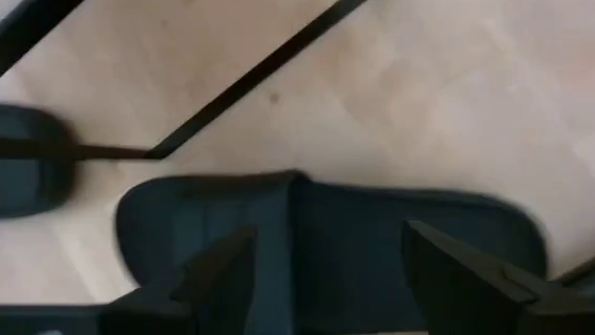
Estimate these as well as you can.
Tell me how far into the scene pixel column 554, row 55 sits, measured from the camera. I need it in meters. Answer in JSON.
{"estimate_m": 0.19}
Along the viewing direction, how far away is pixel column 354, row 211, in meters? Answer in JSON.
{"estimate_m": 0.21}
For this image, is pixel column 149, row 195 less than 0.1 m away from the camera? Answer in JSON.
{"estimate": false}
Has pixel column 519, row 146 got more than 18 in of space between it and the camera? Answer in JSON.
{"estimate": false}
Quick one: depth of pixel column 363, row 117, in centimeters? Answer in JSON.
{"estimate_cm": 21}
